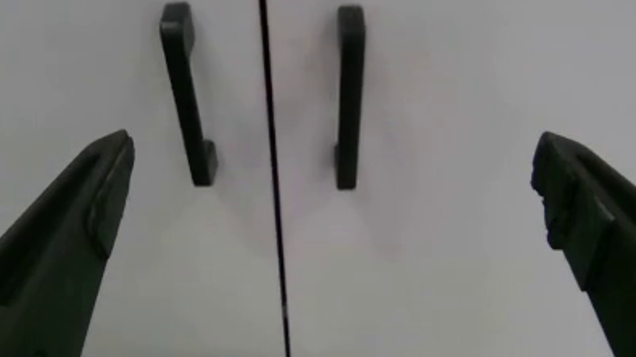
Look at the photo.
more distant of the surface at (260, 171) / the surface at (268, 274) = surface at (268, 274)
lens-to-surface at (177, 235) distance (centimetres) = 32.8
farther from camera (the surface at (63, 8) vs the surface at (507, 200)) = surface at (507, 200)
